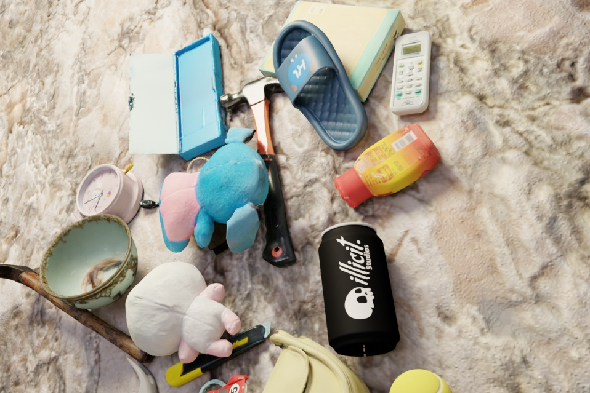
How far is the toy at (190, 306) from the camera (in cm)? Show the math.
Opposite edges: (126, 319), (239, 319)
True size ≈ 15.9 cm
Size in the image = 239 − 126 = 113 px
Focal length ≈ 570 px
Depth = focal length × true size / size in the image = 570 × 15.9 / 113 = 80.2 cm
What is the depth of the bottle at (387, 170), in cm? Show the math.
Opposite edges: (341, 197), (430, 139)
True size ≈ 14.1 cm
Size in the image = √((430 − 341)² + (197 − 139)²) = 106 px
Depth = focal length × true size / size in the image = 570 × 14.1 / 106 = 75.8 cm
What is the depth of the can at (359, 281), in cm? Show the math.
Opposite edges: (347, 222), (366, 356)
True size ≈ 16.3 cm
Size in the image = √((366 − 347)² + (356 − 222)²) = 135 px
Depth = focal length × true size / size in the image = 570 × 16.3 / 135 = 68.8 cm
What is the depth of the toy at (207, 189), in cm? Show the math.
Opposite edges: (234, 127), (233, 252)
True size ≈ 18.5 cm
Size in the image = √((234 − 233)² + (252 − 127)²) = 125 px
Depth = focal length × true size / size in the image = 570 × 18.5 / 125 = 84.4 cm
